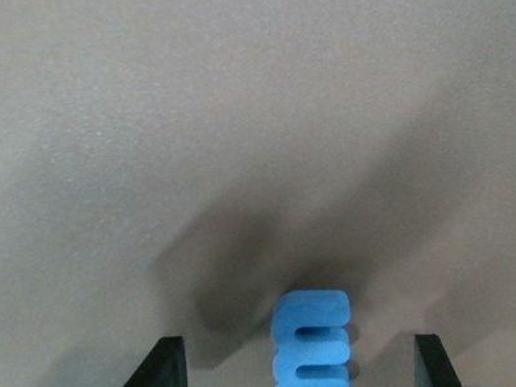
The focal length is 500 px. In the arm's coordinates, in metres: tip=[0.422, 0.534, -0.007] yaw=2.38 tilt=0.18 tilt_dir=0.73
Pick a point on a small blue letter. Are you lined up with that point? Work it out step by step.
Small blue letter: pixel (311, 345)
Spot straight below the gripper: (300, 350)
Offset right in the image ≈ 0.005 m
Offset up in the image ≈ 0.010 m
Image right, in the arm's axes = (cos(yaw), sin(yaw)) = (cos(2.38), sin(2.38)) = (-0.724, 0.690)
Image up, in the arm's axes = (-sin(yaw), cos(yaw)) = (-0.690, -0.724)
Move = offset right × image right + offset up × image up = 0.005 × (-0.724, 0.690) + 0.010 × (-0.690, -0.724) = (-0.011, -0.004) m
Target = tip + move = (0.422, 0.534) + (-0.011, -0.004) = (0.411, 0.530) m
Distance to move = √((-0.011)² + (-0.004)²) = 0.012 m
Lined up (within 0.02 m)? 0.012 < 0.02, so yes
